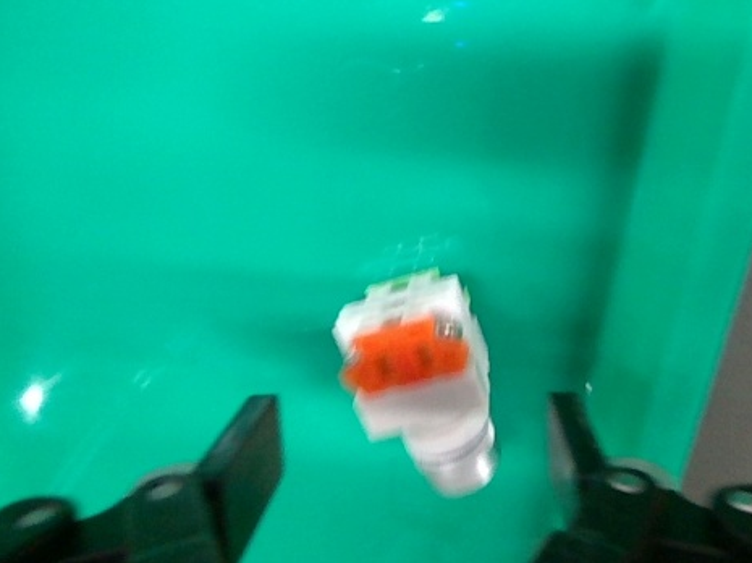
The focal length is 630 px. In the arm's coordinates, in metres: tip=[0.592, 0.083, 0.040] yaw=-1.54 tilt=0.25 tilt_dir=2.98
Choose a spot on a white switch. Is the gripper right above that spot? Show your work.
White switch: at (414, 374)
Spot straight below the gripper: (420, 412)
Gap right in the image ≈ -0.002 m
Gap up in the image ≈ 0.014 m
Image right, in the arm's axes = (cos(yaw), sin(yaw)) = (cos(-1.54), sin(-1.54)) = (0.031, -1.000)
Image up, in the arm's axes = (-sin(yaw), cos(yaw)) = (1.000, 0.031)
Move = gap right × image right + gap up × image up = -0.002 × (0.031, -1.000) + 0.014 × (1.000, 0.031) = (0.014, 0.002) m
New position = tip + move = (0.592, 0.083) + (0.014, 0.002) = (0.606, 0.085) m
Distance to move = √(0.014² + 0.002²) = 0.014 m
Lined up (within 0.02 m)? 0.014 < 0.02, so yes
